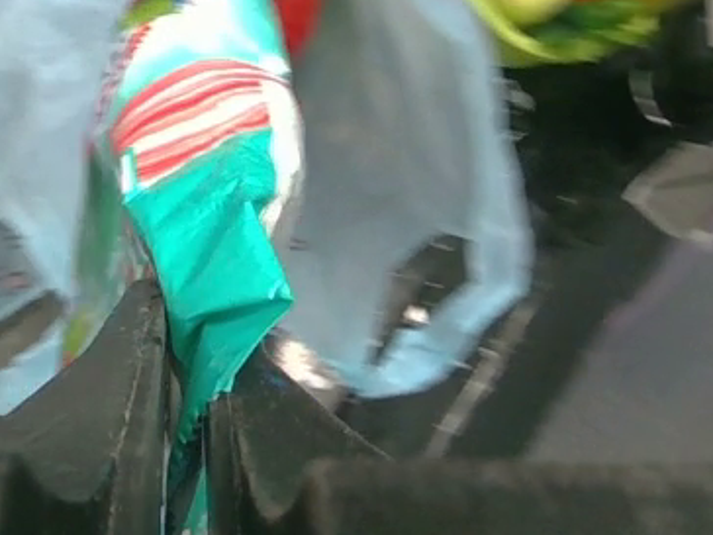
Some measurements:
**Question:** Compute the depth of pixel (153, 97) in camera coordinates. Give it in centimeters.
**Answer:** Approximately 13.8 cm.

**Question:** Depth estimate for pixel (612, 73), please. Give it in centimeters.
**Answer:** Approximately 65.4 cm.

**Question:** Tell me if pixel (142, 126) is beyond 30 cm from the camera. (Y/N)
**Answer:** N.

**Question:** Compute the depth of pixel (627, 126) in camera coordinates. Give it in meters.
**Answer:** Approximately 0.657 m.

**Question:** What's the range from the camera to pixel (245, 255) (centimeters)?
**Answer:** Approximately 11.7 cm.

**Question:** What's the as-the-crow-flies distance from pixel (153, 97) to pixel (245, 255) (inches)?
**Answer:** Approximately 1.5 in.

